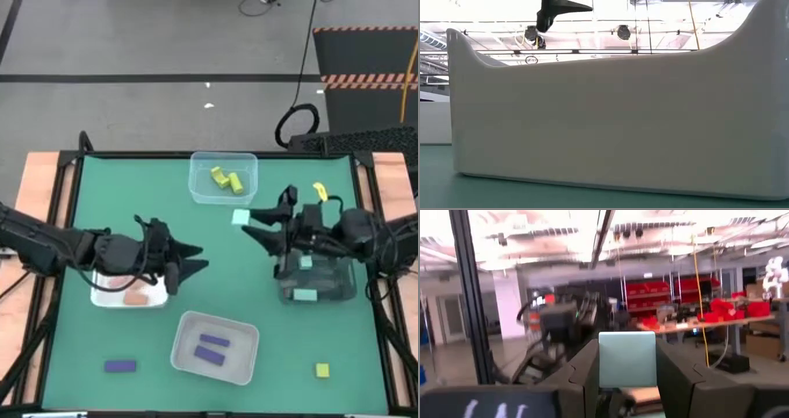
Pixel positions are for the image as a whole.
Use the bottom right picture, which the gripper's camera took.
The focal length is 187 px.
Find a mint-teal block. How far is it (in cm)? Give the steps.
Position in the image: (626, 358)
Endpoints: (627, 331), (628, 386)
Size in pixels = √((628 - 627)² + (386 - 331)²) = 55 px
Real size ≈ 2.9 cm
Distance = focal length × real size / size in pixels = 187 × 2.9 / 55 = 9.9 cm
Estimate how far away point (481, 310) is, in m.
0.545
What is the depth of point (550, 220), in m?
3.439
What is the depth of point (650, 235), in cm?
411.5
